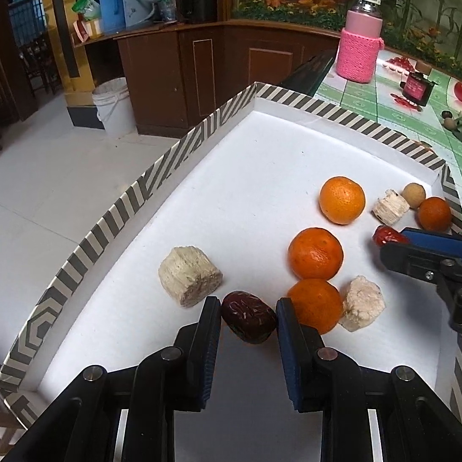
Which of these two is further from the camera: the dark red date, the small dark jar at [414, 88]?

the small dark jar

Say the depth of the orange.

12.2 cm

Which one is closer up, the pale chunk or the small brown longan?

the pale chunk

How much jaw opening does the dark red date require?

2.8 cm

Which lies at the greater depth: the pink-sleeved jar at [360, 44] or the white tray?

the pink-sleeved jar

